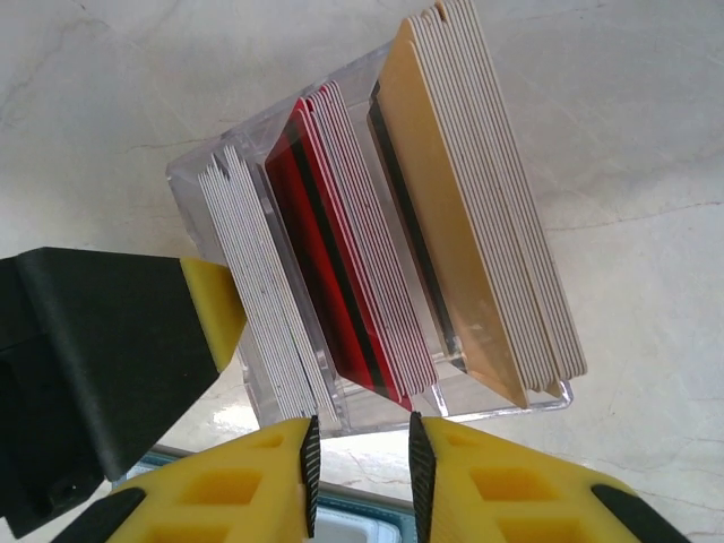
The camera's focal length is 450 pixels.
1. whats closer to the camera pixel (80,298) or pixel (42,128)
Pixel (80,298)
2. Quick sanity check: pixel (510,425) more than 400 mm out from the camera?
No
3. What's the distance from my viewpoint to pixel (281,436)?
Approx. 80 mm
4. How far off is pixel (417,419) from pixel (42,128)?
Approx. 228 mm
